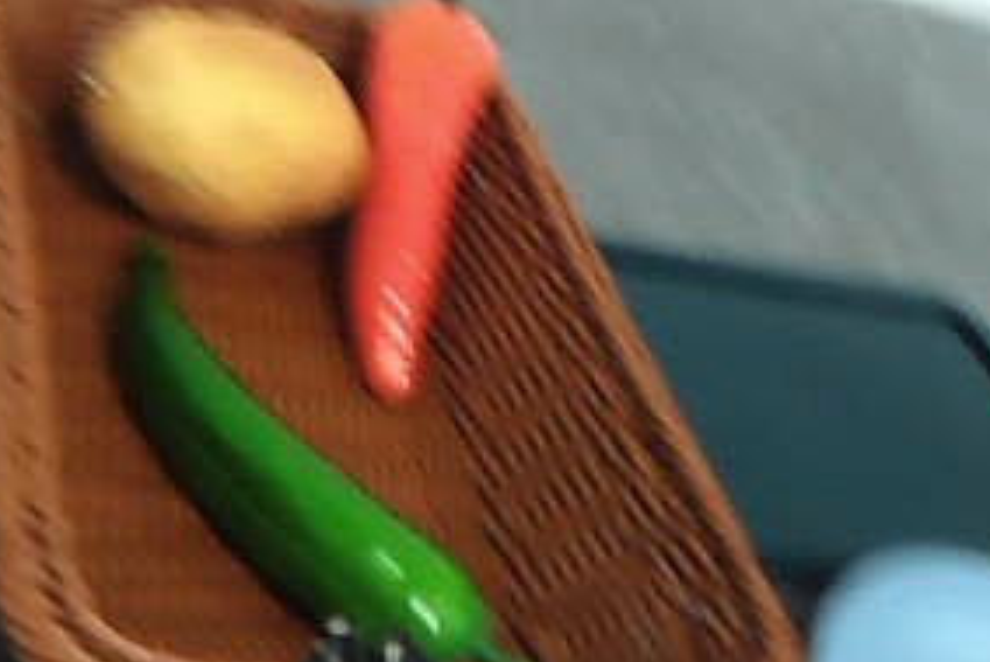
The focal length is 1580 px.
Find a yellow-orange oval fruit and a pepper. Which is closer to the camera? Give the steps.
Yellow-orange oval fruit: pixel (222, 120), depth ≈ 44.1 cm
Pepper: pixel (285, 488), depth ≈ 37.9 cm
Comparison: 37.9 < 44.1
Closer: pepper
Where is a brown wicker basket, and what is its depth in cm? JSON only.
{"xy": [33, 537], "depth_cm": 30.7}
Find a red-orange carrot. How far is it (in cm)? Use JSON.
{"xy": [407, 183], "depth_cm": 47.5}
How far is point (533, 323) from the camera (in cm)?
46.3
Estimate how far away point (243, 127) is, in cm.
44.3
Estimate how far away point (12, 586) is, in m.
0.296
